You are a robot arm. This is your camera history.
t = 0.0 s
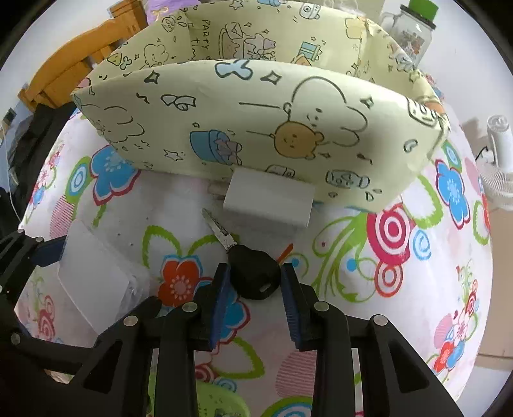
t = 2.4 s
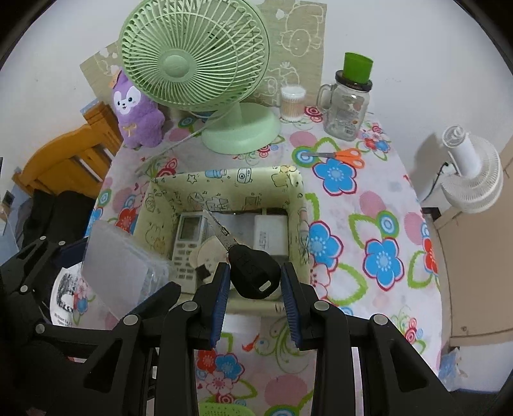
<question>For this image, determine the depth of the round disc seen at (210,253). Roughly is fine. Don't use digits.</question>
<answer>Twenty-five centimetres</answer>
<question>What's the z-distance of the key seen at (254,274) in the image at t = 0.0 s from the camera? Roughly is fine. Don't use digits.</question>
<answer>Twelve centimetres</answer>
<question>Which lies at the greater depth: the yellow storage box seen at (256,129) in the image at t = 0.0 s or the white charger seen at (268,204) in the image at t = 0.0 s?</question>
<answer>The white charger</answer>
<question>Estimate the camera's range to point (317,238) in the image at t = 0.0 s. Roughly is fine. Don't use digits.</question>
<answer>Thirteen centimetres</answer>
